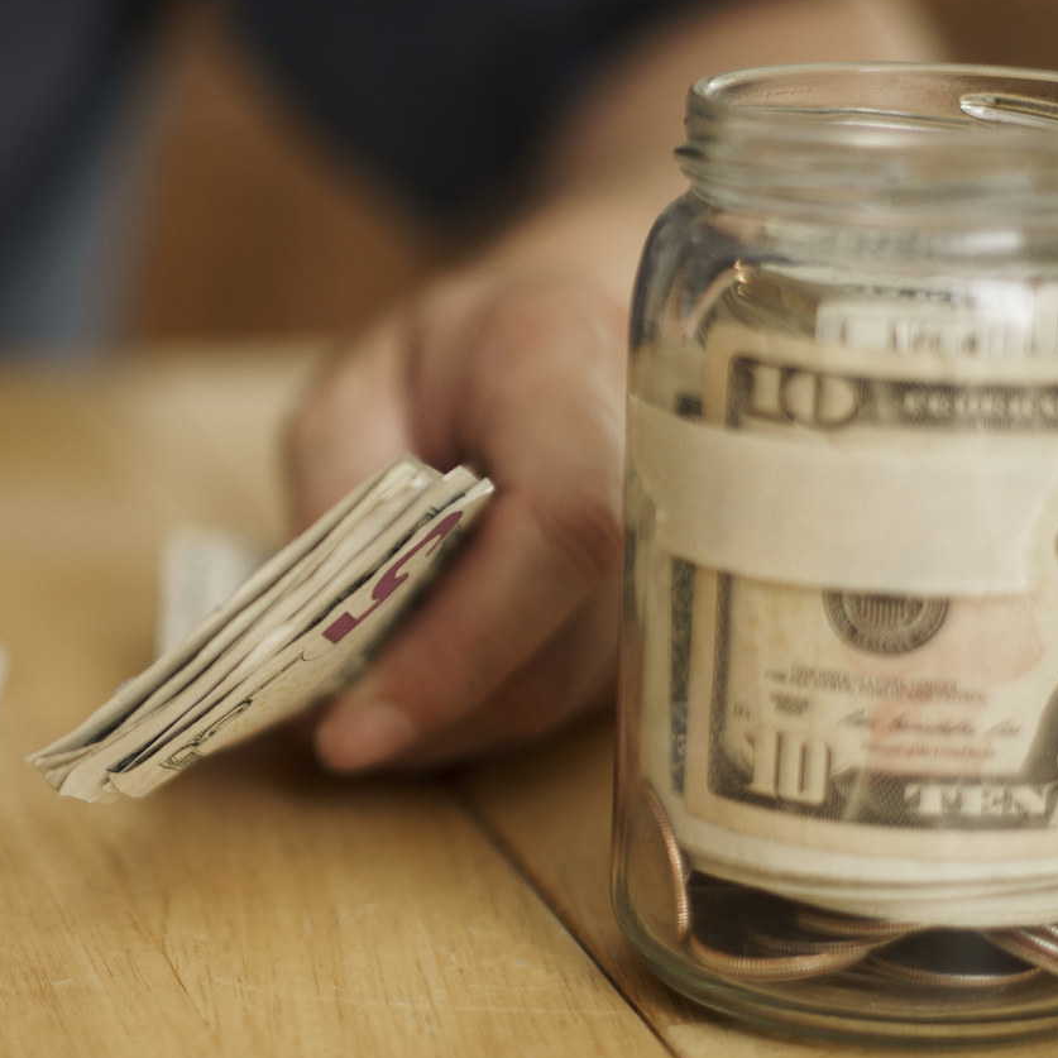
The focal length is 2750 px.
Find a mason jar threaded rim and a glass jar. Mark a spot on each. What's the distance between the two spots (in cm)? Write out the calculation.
Mason jar threaded rim: at (932, 143), depth ≈ 36.6 cm
Glass jar: at (919, 554), depth ≈ 36.3 cm
Difference across the image ≈ 5.5 cm
Depth difference = 36.6 - 36.3 = 0.3 cm
Distance = √(difference across the image² + depth difference²) = √(5.5² + 0.3²) = 5.5 cm
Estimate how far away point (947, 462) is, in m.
0.36
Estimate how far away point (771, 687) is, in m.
0.37
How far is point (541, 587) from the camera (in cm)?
47.2
